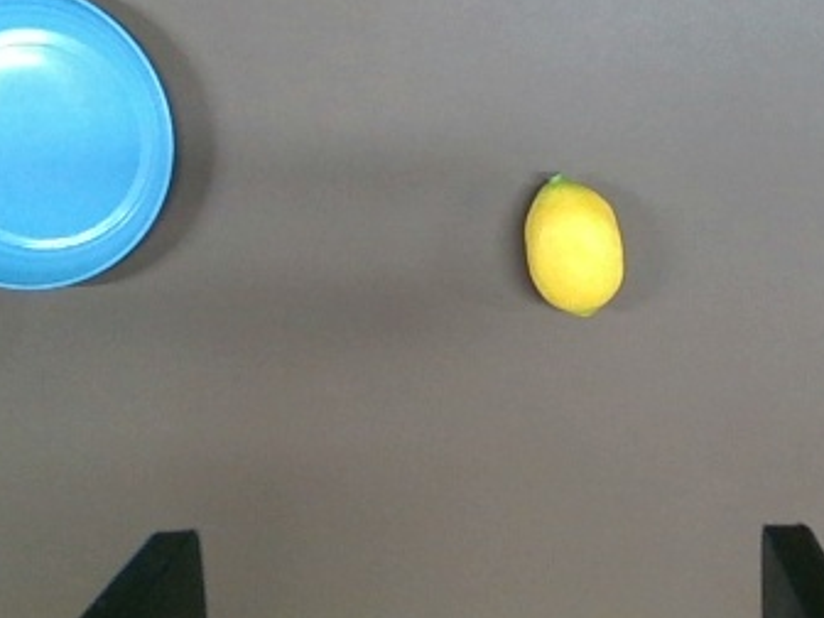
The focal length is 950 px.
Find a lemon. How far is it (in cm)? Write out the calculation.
Pixel: (572, 226)
Edge pixels: (573, 182), (573, 312)
Apparent size = 312 - 182 = 130 px
Physical size ≈ 8.0 cm
Distance = focal length · physical size / apparent size = 950 · 8.0 / 130 = 58.5 cm
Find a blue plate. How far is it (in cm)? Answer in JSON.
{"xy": [15, 116], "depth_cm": 60.9}
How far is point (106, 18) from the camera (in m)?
0.581
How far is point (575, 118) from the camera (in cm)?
61.9
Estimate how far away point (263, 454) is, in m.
0.658
